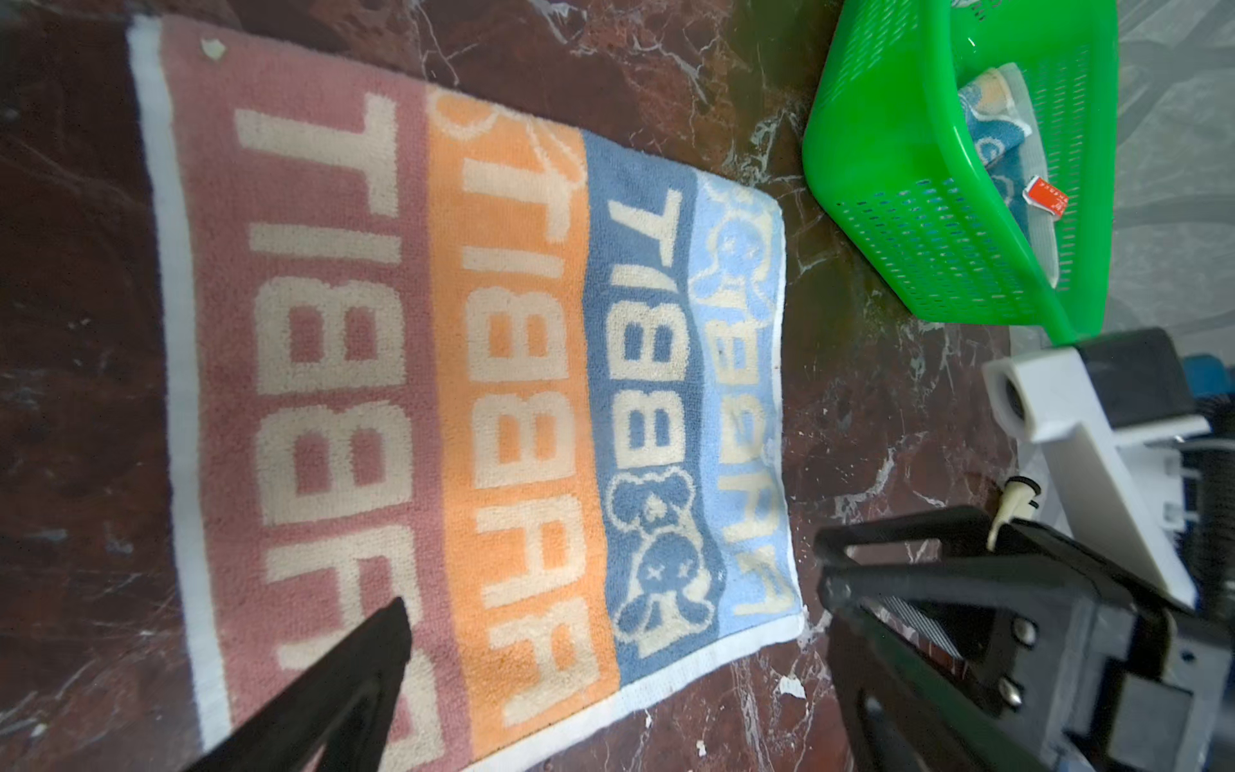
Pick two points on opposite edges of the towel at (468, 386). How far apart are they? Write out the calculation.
Real size ≈ 26.4 cm
Edge pixels: (168, 401), (779, 372)
Size in the image = √((779 - 168)² + (401 - 372)²) = 612 px
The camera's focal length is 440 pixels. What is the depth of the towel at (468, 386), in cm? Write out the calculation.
Distance from the camera = focal length · real size / size in the image = 440 · 26.4 / 612 = 19.0 cm
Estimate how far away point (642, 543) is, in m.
0.202
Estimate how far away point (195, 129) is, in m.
0.132
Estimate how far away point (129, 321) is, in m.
0.123
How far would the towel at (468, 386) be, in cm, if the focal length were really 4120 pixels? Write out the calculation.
Distance from the camera = focal length · real size / size in the image = 4120 · 26.4 / 612 = 177.7 cm
